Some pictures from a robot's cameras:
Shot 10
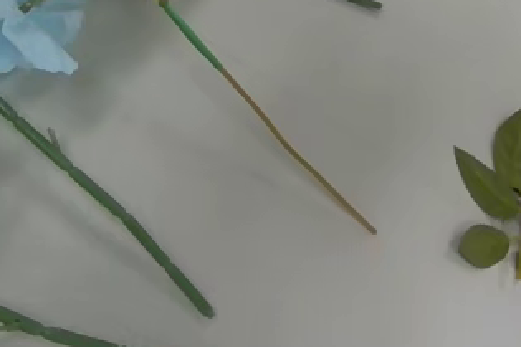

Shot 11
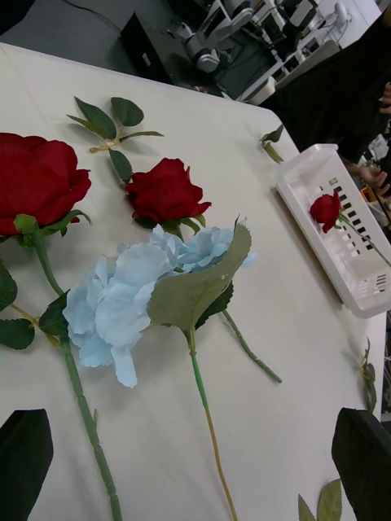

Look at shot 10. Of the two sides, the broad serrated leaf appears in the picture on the right.
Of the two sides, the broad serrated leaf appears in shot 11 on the left.
